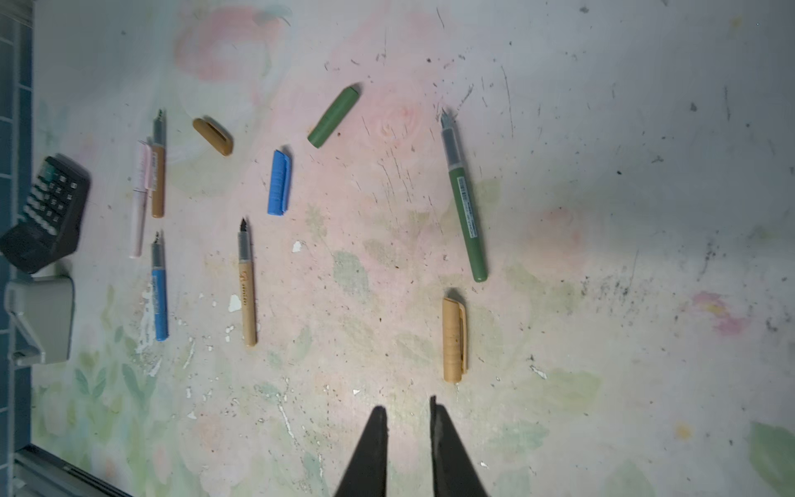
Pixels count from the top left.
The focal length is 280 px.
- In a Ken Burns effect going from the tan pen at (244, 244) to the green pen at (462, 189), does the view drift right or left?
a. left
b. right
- b
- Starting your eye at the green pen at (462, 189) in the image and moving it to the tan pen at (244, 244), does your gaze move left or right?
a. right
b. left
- b
